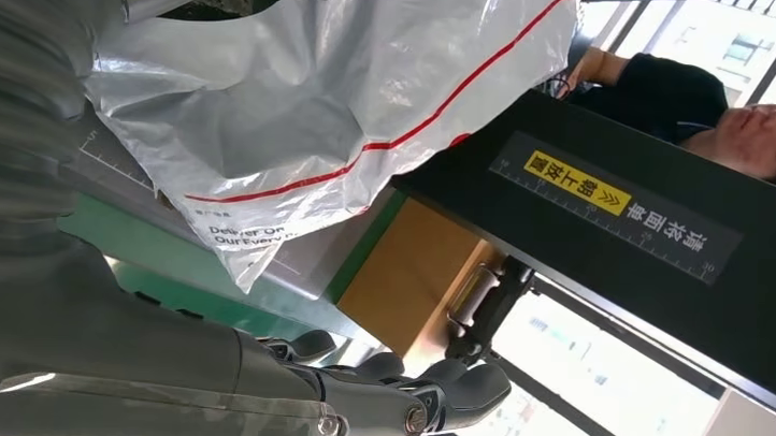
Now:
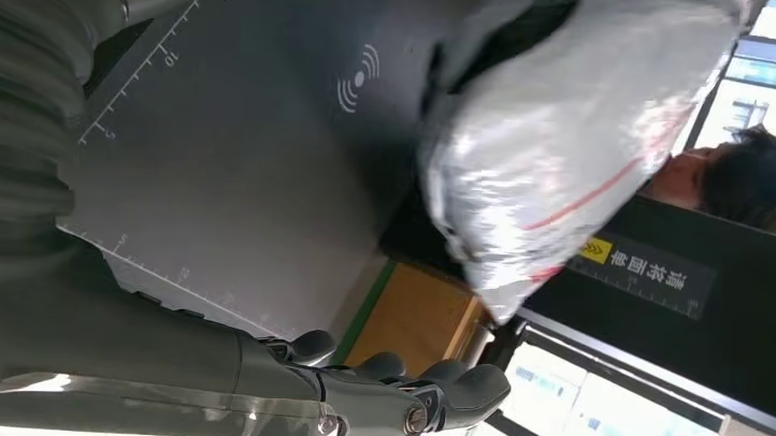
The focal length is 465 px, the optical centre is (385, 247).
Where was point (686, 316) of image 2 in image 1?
[699, 280]
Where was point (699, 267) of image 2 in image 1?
[722, 230]
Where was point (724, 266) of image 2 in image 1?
[752, 231]
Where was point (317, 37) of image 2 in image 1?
out of view
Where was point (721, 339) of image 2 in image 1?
[732, 308]
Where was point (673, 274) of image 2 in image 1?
[692, 234]
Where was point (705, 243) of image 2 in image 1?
[735, 204]
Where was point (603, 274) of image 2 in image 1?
[616, 227]
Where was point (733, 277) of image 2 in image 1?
[759, 244]
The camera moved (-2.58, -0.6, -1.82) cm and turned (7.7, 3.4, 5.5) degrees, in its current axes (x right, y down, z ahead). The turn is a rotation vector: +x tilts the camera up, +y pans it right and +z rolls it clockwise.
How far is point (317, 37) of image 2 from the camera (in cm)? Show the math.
Same point in image 1: out of view, so can't triangulate
Depth ≈ 31.9 cm
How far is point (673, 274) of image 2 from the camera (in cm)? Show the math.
Same point in image 1: (692, 234)
Lens distortion: small
Corrected for the turn = (692, 234) rotated by (-7.7, -3.4, -5.5) degrees = (655, 269)
Shift in x = 655 − 673 = -18 px
Pixels from centre = 655 − 385 = 270 px
Depth = (focal length × move right − pixels from centre × move ahead) / shift = (465 × (-2.58) − 270 × (-1.82)) / (-18) = (-1199.7 − (-491.4)) / (-18) = -708.3 / (-18) = 39.3 cm
